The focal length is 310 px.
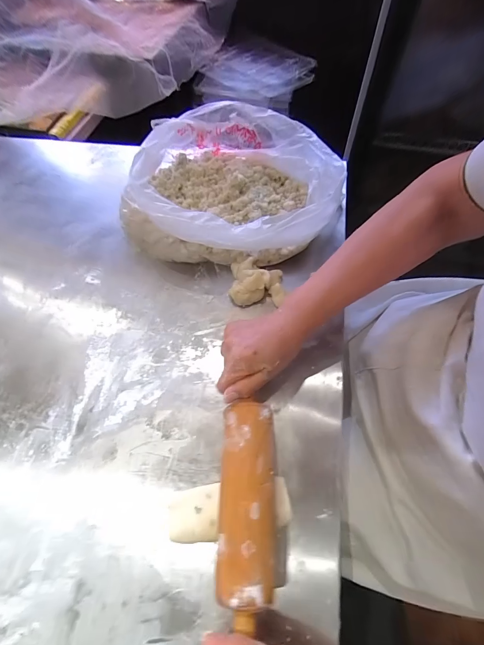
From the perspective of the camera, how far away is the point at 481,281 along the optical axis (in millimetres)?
479

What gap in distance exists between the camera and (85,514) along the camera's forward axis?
1.122 feet

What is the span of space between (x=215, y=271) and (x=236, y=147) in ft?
0.88

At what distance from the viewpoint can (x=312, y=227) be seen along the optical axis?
0.44 metres

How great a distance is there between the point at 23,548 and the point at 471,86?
3.852 feet

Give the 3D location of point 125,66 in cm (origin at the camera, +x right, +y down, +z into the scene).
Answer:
(-31.3, -68.7, 82.5)

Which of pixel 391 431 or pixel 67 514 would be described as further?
pixel 391 431

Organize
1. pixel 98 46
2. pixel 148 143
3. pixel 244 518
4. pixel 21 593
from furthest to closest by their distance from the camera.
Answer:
pixel 98 46
pixel 148 143
pixel 21 593
pixel 244 518

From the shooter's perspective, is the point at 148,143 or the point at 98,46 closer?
the point at 148,143

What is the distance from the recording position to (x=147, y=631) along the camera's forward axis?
295 mm

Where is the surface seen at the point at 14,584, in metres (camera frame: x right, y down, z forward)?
(-0.234, 0.269, 0.316)

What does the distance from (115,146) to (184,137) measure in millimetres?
213

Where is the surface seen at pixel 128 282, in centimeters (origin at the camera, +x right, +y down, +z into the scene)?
(-18.7, -6.5, 50.9)

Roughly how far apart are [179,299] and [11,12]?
1.26 metres

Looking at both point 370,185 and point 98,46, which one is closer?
point 98,46

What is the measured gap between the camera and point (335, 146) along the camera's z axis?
1350mm

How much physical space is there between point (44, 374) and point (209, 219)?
0.32 meters

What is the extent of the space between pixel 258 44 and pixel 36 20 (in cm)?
74.8

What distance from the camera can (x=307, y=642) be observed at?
28.6 cm

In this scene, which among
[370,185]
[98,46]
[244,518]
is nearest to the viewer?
[244,518]

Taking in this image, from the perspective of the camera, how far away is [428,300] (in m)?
0.48

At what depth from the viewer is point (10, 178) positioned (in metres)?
0.67

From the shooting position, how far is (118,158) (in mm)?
668
